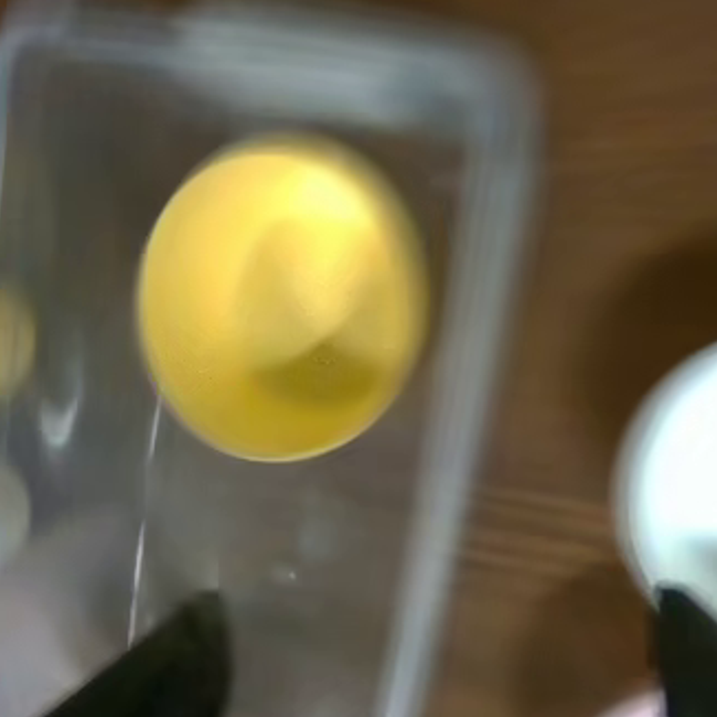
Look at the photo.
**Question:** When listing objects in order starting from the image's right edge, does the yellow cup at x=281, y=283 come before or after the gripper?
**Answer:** After

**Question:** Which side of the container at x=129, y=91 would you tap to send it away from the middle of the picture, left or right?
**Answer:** Right

